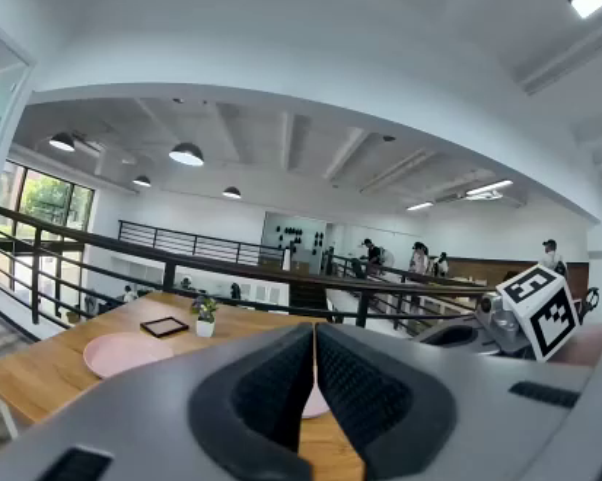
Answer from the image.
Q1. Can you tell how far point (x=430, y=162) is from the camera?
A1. 4181 mm.

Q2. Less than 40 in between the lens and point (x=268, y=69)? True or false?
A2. False.

